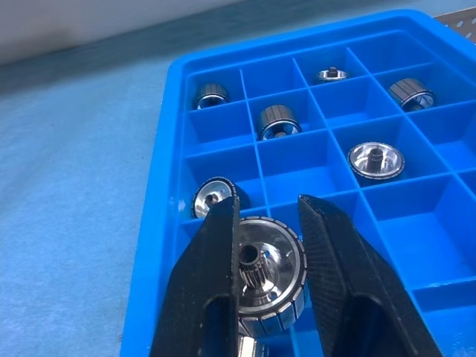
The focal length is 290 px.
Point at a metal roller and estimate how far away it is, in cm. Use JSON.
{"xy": [271, 268], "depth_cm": 10.4}
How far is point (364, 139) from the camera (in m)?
0.197
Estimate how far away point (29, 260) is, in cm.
21.9
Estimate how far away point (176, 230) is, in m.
0.155
